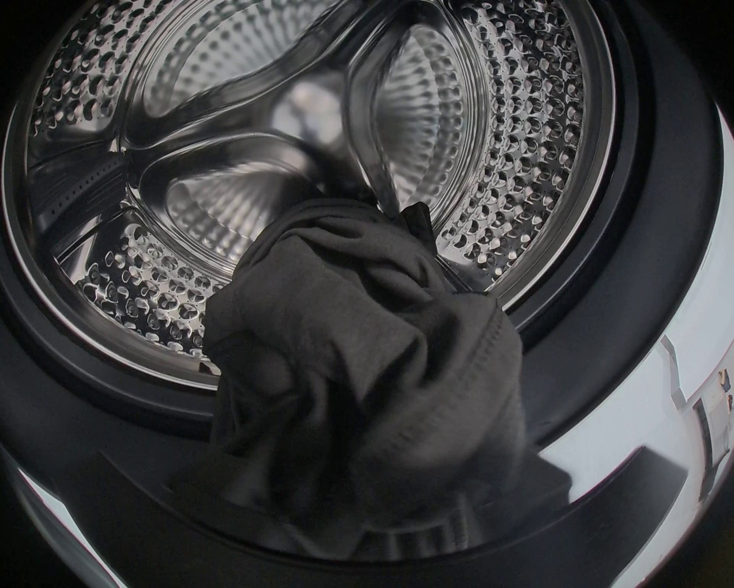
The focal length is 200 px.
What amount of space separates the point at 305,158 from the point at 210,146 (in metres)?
0.115

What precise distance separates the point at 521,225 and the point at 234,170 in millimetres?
356

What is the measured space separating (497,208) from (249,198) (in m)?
0.330

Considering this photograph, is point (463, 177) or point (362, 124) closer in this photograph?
point (362, 124)

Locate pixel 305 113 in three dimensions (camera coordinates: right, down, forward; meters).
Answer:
(-0.065, -0.193, 0.162)

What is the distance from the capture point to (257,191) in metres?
0.217

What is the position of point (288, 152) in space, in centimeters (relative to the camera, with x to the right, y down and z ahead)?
(-8.9, -16.1, 18.9)

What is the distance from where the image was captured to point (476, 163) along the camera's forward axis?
0.243m

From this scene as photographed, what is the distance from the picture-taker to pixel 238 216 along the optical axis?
0.235 meters

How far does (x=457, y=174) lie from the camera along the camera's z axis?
266 mm

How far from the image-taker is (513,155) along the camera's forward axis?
0.188 m

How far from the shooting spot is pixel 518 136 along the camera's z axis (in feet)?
0.555

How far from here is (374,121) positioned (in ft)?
0.630

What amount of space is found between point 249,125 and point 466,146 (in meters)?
0.296

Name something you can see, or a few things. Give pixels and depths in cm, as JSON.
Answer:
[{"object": "drum", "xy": [229, 153], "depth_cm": 16.9}]

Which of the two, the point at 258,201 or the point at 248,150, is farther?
the point at 258,201

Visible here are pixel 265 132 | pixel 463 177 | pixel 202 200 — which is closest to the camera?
pixel 265 132

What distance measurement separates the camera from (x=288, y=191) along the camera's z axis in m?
0.226
